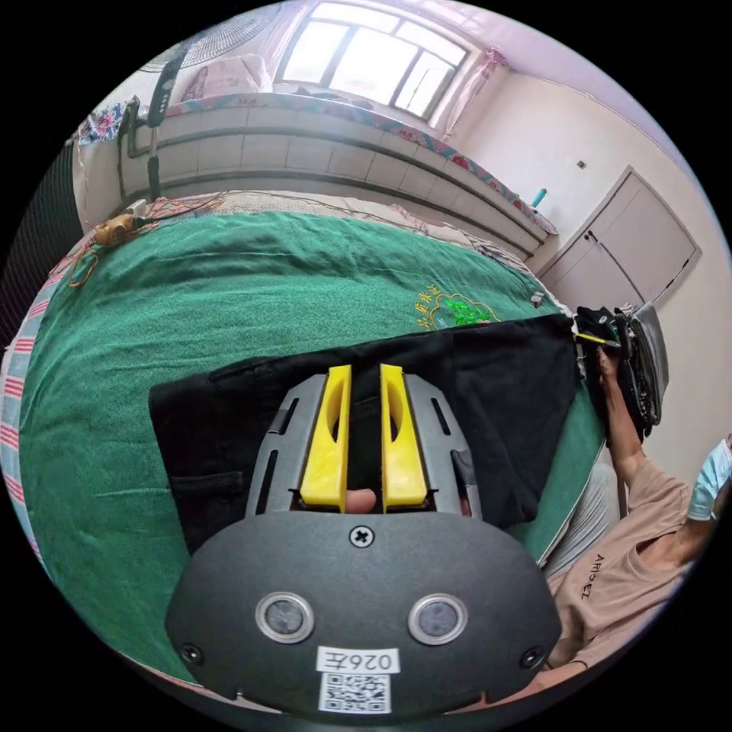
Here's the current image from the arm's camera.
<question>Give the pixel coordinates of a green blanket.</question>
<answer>column 191, row 305</answer>
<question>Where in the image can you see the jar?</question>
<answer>No jar in this image.</answer>
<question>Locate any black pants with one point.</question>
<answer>column 457, row 389</answer>
